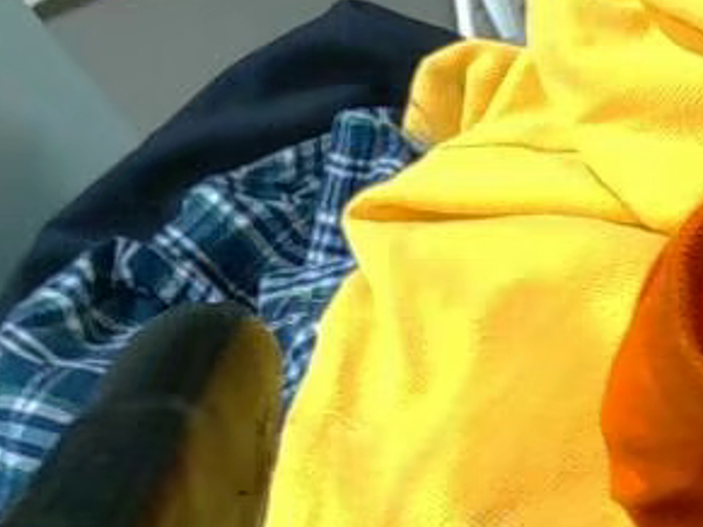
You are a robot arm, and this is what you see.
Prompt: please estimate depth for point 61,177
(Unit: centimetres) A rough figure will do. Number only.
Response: 35

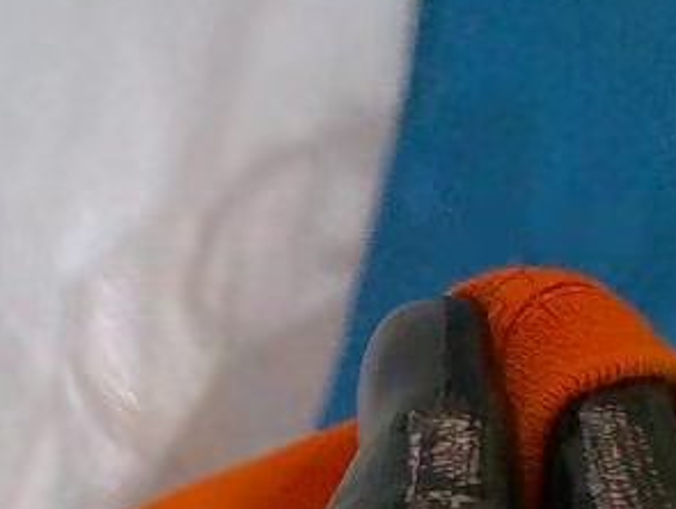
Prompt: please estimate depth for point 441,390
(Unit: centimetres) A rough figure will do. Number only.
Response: 7

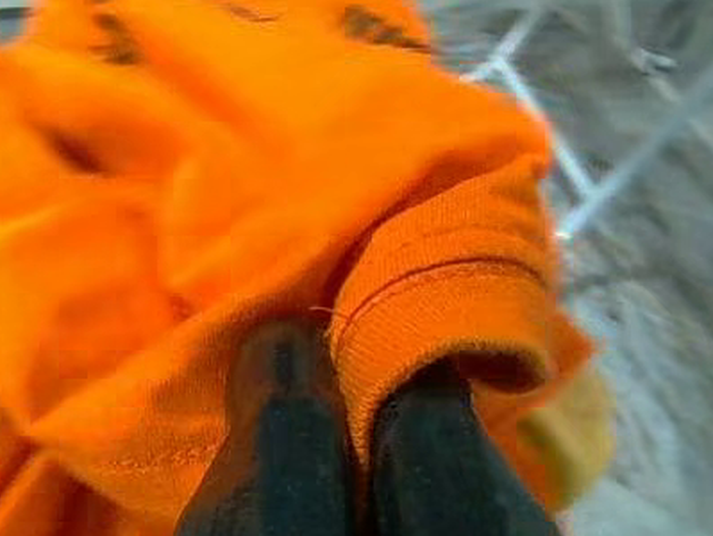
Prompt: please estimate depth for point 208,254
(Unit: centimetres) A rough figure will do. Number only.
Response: 12

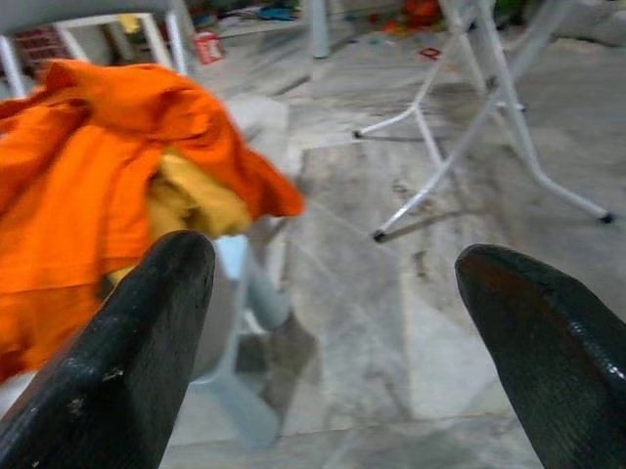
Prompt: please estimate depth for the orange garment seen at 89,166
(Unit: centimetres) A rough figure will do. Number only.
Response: 35

